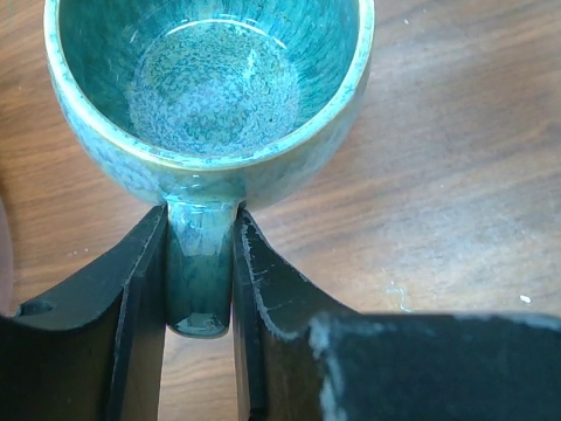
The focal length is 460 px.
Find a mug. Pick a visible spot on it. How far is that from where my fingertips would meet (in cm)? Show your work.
Where the fingertips would meet: pixel (200, 220), depth: about 14.8 cm
Mug: pixel (209, 6), depth: about 17.2 cm
Ahead = object depth - fingertip depth = 17.2 - 14.8 = 2.4 cm
Right of the fingertips: about 0.2 cm
Down from the fingertips: about -7.7 cm
Total distance = sqrt(ahead^2 + right^2 + down^2) = sqrt(2.4^2 + 0.2^2 + (-7.7)^2) = 8.1 cm
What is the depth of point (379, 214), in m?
0.280
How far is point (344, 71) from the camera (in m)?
0.131
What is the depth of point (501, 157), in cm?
26.1
